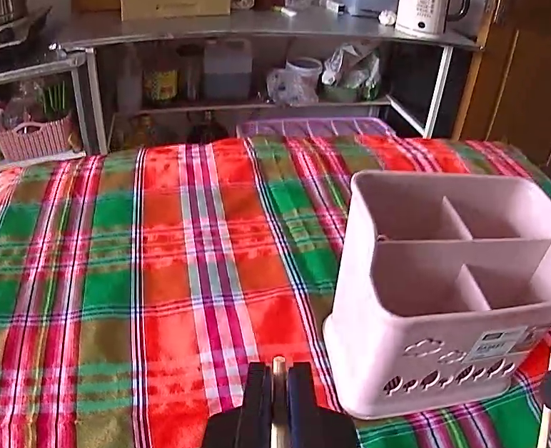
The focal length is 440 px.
The spot at pixel (472, 338) has a depth from the camera of two hundred forty-three millimetres.
Along the camera's viewing axis, the spot at pixel (151, 35) is nine hundred eighty-five millimetres out.
As the crow flies, the spot at pixel (390, 350) to the spot at pixel (115, 213) is three hundred twenty-one millimetres.
The distance between the lens and the spot at pixel (390, 350) is two hundred forty millimetres.
The depth of the spot at pixel (66, 125) is one thousand forty-six millimetres.
The actual distance between the spot at pixel (151, 35) and the spot at pixel (296, 163) is close to six hundred eighty-two millimetres.
Measured from the camera, the closer of the spot at pixel (313, 14) and the spot at pixel (115, 213) is the spot at pixel (115, 213).
